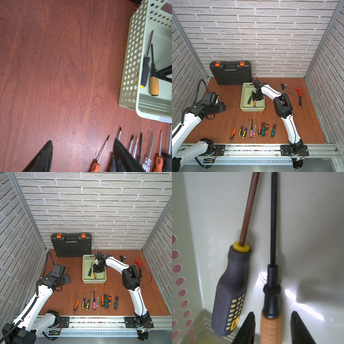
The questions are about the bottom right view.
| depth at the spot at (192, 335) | 188 mm |
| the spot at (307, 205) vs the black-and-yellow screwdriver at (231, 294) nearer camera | The spot at (307, 205) |
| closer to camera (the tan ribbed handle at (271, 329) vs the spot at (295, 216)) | The spot at (295, 216) |
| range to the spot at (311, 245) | 81 mm |
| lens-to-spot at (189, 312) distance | 172 mm |
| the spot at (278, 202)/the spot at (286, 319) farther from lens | The spot at (286, 319) |
